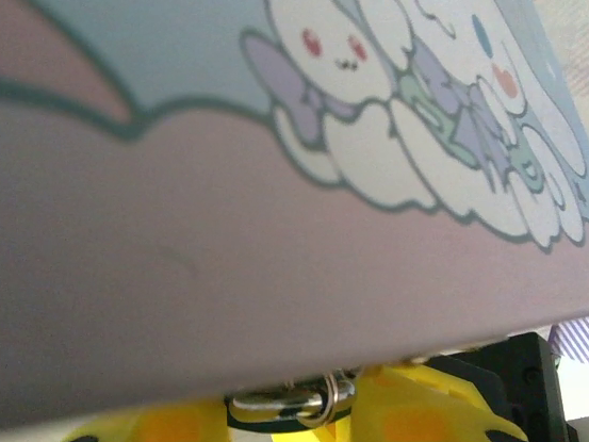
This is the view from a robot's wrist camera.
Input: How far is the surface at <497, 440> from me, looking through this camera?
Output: 2.4 in, roughly.
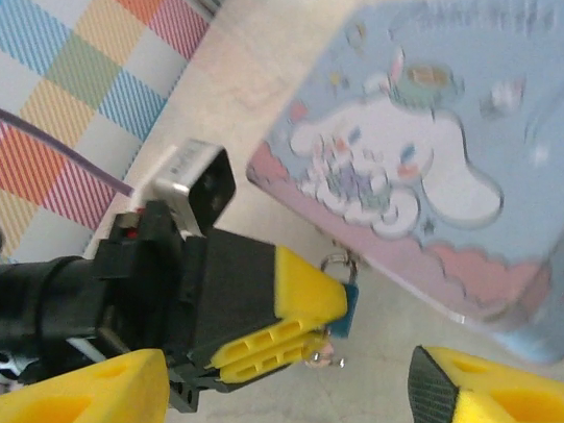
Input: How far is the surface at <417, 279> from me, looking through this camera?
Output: 5.6 in, roughly.
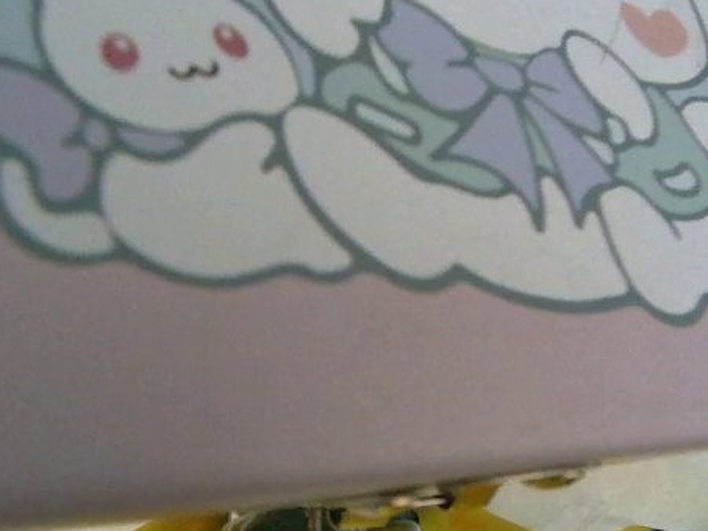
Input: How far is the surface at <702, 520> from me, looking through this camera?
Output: 14.6 in, roughly.
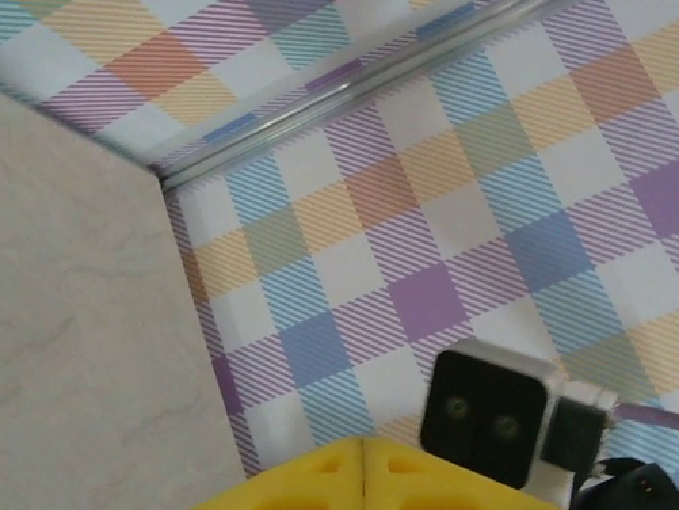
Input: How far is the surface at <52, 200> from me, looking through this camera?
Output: 21.9 in, roughly.
